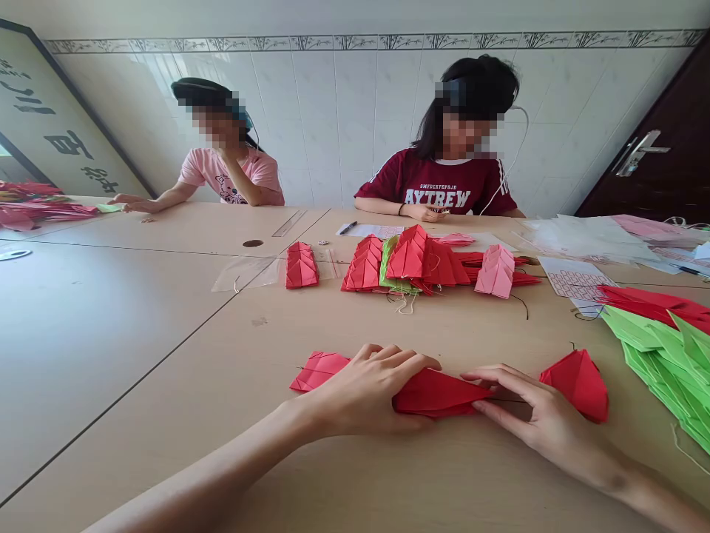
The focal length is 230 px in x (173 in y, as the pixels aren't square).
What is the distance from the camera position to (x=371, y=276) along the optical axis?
434 millimetres

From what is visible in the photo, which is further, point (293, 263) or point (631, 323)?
point (293, 263)

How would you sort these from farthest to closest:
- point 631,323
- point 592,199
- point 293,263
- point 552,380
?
point 592,199 > point 293,263 > point 631,323 > point 552,380

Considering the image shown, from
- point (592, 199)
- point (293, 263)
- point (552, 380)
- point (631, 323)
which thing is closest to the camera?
point (552, 380)

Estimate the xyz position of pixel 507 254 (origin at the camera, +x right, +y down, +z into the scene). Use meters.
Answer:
(0.339, -0.035, 0.496)

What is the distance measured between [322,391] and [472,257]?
46.0 centimetres

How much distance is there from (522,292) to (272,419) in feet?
1.544

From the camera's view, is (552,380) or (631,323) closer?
(552,380)

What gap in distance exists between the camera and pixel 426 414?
22.1 centimetres

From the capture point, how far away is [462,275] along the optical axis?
1.426 feet

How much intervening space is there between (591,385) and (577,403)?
1.46 inches

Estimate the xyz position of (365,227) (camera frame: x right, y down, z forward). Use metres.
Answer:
(0.036, -0.166, 0.756)

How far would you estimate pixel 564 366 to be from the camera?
26.8cm

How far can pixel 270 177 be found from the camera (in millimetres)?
1006

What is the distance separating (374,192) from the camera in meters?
0.898

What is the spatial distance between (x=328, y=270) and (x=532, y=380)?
1.313 ft

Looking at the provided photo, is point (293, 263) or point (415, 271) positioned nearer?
point (415, 271)

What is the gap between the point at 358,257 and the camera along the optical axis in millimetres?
492

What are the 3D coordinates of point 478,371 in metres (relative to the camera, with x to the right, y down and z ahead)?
(0.128, 0.143, 0.232)

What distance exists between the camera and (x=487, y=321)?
1.189 feet

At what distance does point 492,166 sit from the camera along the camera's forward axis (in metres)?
0.813

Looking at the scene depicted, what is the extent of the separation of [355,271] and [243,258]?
11.34 inches

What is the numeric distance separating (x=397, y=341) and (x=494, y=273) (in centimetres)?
27.1
